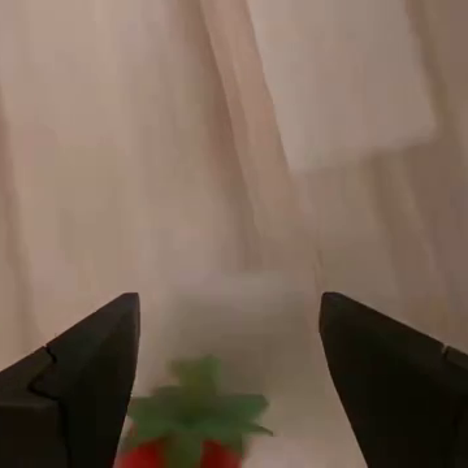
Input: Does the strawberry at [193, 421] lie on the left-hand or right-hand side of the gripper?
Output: left
